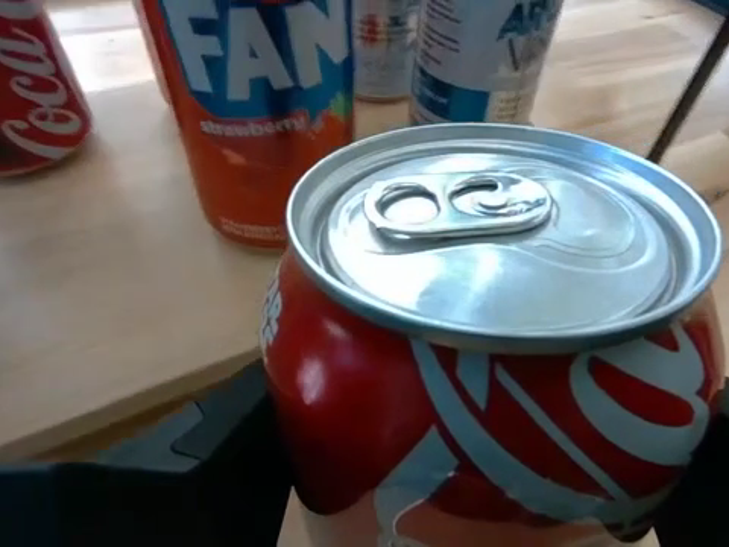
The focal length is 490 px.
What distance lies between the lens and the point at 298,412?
71mm

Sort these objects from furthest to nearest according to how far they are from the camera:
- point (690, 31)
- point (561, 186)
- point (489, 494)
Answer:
point (690, 31) > point (561, 186) > point (489, 494)

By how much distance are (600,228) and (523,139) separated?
32 millimetres

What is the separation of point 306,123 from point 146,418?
0.376 feet

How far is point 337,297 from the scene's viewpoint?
2.62 inches

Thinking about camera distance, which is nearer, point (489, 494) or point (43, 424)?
point (489, 494)

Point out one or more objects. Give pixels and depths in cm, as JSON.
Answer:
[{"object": "red Coca-Cola can", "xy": [500, 304], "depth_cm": 6.5}]

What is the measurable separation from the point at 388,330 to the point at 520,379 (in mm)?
18

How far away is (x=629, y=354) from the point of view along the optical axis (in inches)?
2.36

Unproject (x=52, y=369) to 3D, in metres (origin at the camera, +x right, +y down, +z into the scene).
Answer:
(-0.106, 0.033, 0.175)

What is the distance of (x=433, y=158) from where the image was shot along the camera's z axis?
9.6 cm

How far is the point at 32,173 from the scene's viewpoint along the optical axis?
0.780 ft

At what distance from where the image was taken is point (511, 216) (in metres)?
0.078

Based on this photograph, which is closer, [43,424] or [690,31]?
[43,424]

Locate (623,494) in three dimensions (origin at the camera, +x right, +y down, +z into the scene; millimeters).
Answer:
(33, 28, 59)

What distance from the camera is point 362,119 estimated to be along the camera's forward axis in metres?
0.274

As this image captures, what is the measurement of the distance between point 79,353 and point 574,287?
173 millimetres

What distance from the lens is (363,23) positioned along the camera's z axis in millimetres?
251
